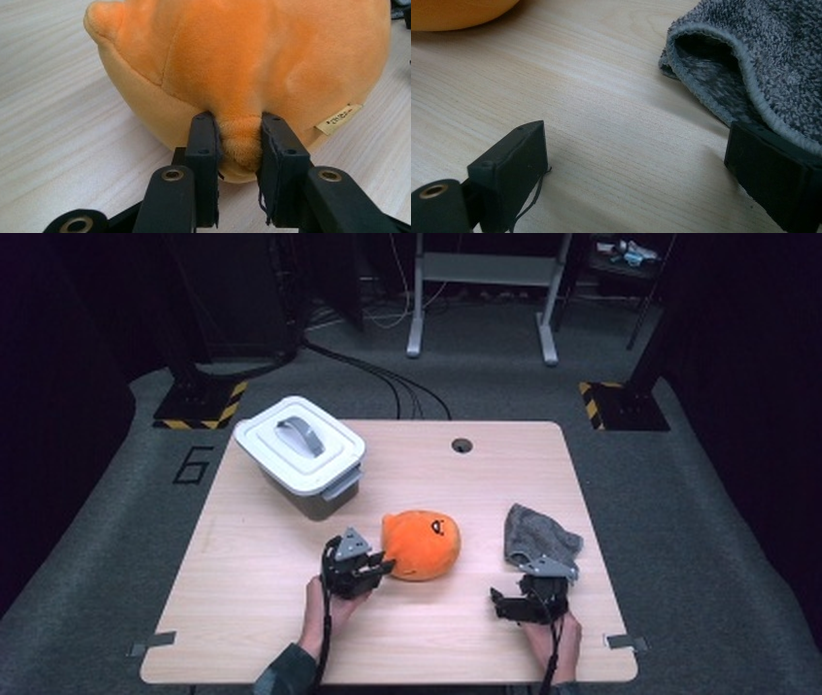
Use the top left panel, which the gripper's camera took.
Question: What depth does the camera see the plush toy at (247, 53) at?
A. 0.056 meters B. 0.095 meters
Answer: B

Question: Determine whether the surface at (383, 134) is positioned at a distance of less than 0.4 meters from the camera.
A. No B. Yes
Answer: B

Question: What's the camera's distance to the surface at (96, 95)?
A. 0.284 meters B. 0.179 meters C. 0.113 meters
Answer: B

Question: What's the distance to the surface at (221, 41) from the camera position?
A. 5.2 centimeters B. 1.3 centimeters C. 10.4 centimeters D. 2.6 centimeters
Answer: C

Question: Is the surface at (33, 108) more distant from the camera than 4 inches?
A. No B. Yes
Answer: B

